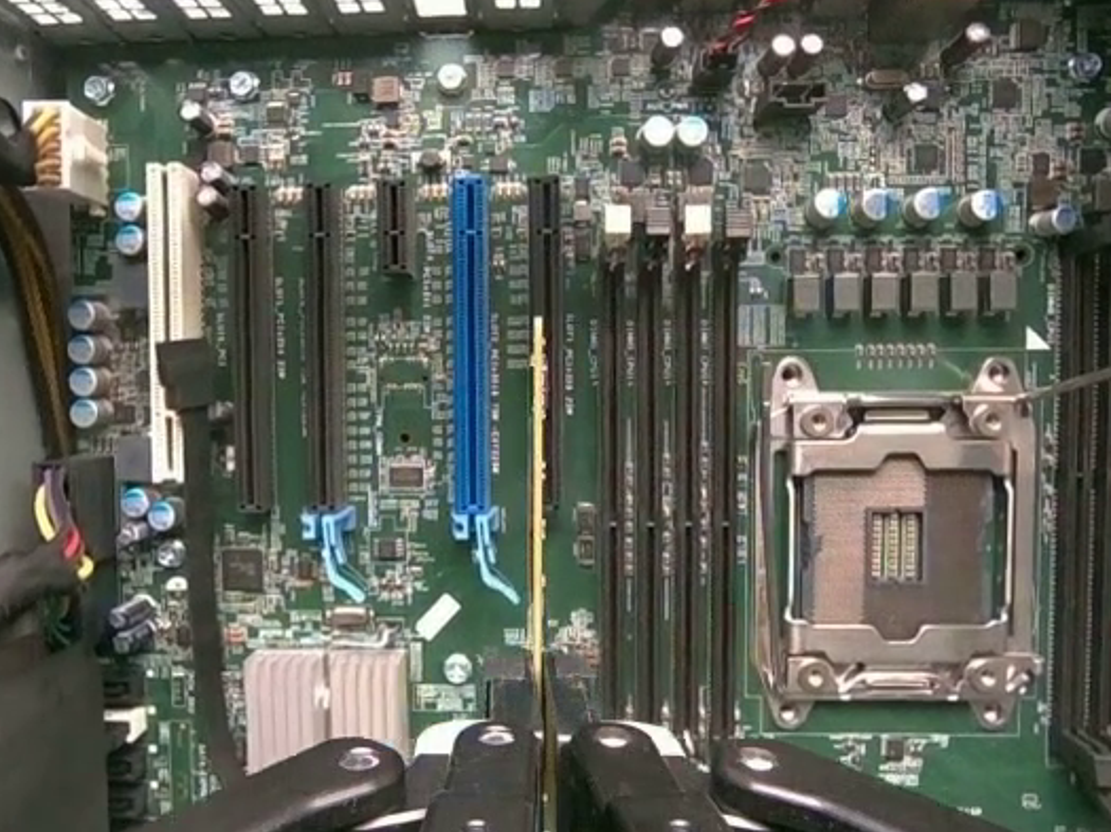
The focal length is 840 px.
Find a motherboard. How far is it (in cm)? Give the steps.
Pixel: (629, 373)
Endpoints: (83, 432), (1057, 432)
Apparent size = 1057 − 83 = 974 px
Physical size ≈ 27.3 cm
Depth = focal length × physical size ÷ apparent size = 840 × 27.3 ÷ 974 = 23.5 cm
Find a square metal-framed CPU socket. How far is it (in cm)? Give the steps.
Pixel: (896, 504)
Endpoints: (898, 392), (898, 699)
Apparent size = 699 − 392 = 307 px
Physical size ≈ 8.4 cm
Depth = focal length × physical size ÷ apparent size = 840 × 8.4 ÷ 307 = 23.0 cm
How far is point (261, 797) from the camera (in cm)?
9.1
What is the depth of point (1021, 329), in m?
0.23
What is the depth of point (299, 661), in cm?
23.0
